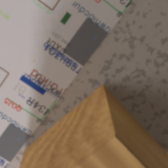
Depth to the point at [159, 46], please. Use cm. 13.2cm
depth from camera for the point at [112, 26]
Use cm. 12.9cm
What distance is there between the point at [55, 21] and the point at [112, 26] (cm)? 2.2cm
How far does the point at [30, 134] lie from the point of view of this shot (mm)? 143mm
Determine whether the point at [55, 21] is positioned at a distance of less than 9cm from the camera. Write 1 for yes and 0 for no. 0
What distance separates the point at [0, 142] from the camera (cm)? 14.3cm
